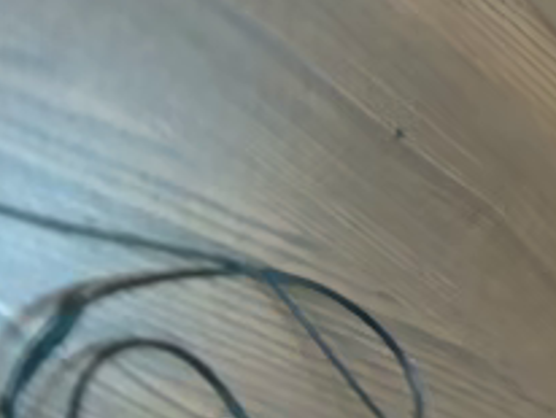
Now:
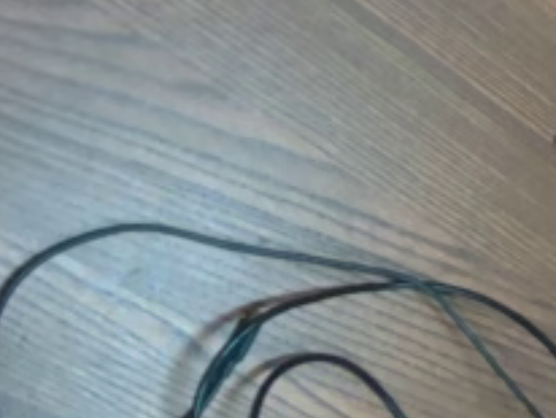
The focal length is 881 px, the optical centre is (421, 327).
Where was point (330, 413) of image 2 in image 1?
[158, 400]
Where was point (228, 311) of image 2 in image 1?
[48, 292]
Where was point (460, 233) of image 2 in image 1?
[299, 221]
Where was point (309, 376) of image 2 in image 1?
[136, 361]
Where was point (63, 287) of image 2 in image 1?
out of view
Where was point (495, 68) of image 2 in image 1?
[340, 57]
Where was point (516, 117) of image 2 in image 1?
[360, 107]
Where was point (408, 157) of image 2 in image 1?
[248, 142]
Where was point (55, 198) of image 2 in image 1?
out of view
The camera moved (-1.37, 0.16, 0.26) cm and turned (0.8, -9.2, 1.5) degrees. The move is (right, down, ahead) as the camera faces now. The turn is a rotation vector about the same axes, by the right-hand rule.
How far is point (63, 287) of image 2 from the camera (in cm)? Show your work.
Same point in image 1: out of view, so can't triangulate
Estimated depth ≈ 43.7 cm
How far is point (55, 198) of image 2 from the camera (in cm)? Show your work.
Same point in image 1: out of view, so can't triangulate
Estimated depth ≈ 43.3 cm
